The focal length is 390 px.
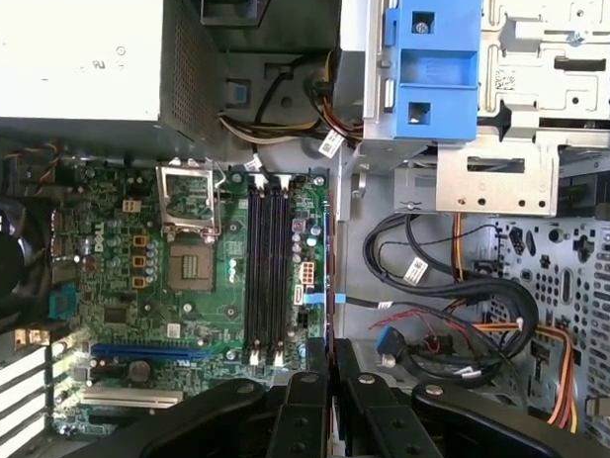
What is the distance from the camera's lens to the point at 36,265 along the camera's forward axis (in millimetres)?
285

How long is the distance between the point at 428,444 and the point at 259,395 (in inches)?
1.75

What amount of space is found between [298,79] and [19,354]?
331 mm

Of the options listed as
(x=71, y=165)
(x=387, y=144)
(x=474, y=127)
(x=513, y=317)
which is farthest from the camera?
(x=71, y=165)

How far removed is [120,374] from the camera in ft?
1.142

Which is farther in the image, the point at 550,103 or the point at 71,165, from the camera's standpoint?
the point at 71,165

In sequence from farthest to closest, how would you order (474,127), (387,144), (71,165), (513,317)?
1. (71,165)
2. (513,317)
3. (387,144)
4. (474,127)

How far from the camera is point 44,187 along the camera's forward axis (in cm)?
31.1

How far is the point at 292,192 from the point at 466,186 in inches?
6.79

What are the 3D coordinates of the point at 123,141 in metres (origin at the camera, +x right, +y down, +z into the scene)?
(-0.126, -0.060, 0.268)

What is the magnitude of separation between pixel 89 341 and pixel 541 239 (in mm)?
384

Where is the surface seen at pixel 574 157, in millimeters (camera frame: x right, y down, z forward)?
(150, -40, 216)

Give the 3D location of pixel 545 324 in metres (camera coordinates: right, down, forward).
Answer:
(0.166, 0.066, 0.268)

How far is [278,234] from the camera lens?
33.8 centimetres

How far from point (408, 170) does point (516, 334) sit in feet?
0.455

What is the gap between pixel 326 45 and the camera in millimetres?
325

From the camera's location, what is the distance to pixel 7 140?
267mm

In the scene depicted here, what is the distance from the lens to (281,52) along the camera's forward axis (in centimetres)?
34.7

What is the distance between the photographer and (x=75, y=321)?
1.151 ft

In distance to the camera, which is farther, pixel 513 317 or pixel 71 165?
pixel 71 165

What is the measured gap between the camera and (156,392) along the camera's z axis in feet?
1.132

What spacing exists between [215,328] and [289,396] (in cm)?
25.7

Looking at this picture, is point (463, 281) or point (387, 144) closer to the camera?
point (387, 144)
